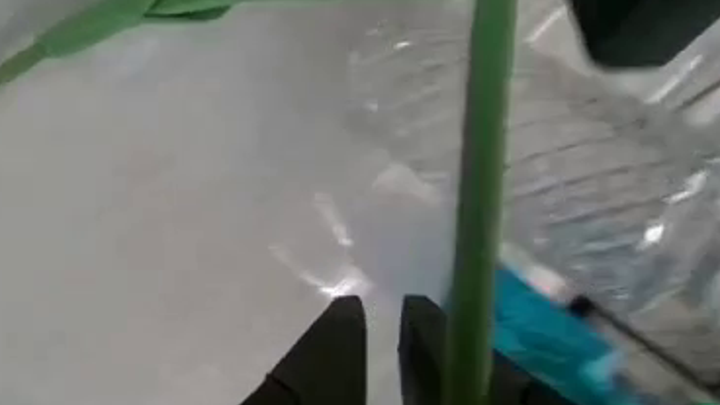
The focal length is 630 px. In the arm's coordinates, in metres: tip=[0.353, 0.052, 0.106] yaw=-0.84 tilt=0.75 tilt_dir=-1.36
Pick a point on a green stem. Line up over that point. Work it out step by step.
Green stem: at (468, 353)
Going straight down, the gripper lands at: (114, 83)
Error right in the image ≈ -0.011 m, after correcting for the viewing angle (in raw pixels, the point is right of the landing spot)
Error up in the image ≈ 0.024 m, after correcting for the viewing angle (in raw pixels, the point is below the landing spot)
Image right, in the arm's axes = (cos(yaw), sin(yaw)) = (cos(-0.84), sin(-0.84)) = (0.667, -0.745)
Image up, in the arm's axes = (-sin(yaw), cos(yaw)) = (0.745, 0.667)
Move = error right · image right + error up · image up = -0.011 · (0.667, -0.745) + 0.024 · (0.745, 0.667) = (0.011, 0.024) m
New position = tip + move = (0.353, 0.052) + (0.011, 0.024) = (0.364, 0.076) m
Distance to move = √(0.011² + 0.024²) = 0.026 m
Already lined up (within 0.02 m)? 0.026 ≥ 0.02, so no
